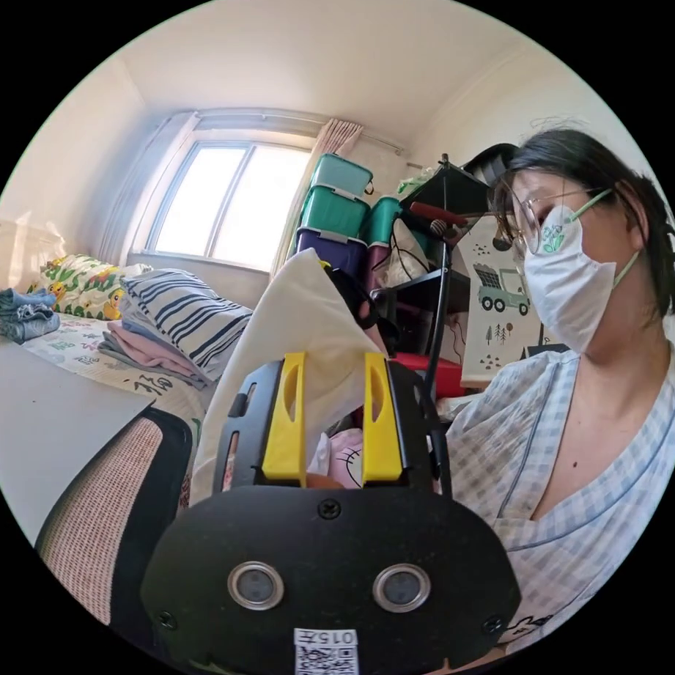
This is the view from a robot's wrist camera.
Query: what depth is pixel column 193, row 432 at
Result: about 38 cm
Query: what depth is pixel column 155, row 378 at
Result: about 42 cm
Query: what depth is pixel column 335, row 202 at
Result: about 123 cm
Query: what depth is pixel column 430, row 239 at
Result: about 126 cm
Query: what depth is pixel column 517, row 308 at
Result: about 64 cm
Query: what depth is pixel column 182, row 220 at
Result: about 162 cm
